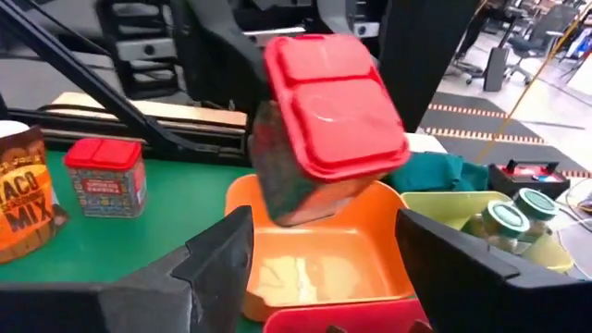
Based on the hand-eye camera, up or down to aim at the empty orange plastic tray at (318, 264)? Answer in JSON. Answer: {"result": "down"}
How far should the end effector advance along its axis to be level with the empty orange plastic tray in mm? Answer in JSON. Answer: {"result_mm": 197}
teleop check: sideways distance from claw to the patterned label in mm? Answer in JSON. Count right as positive. Answer: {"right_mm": -216}
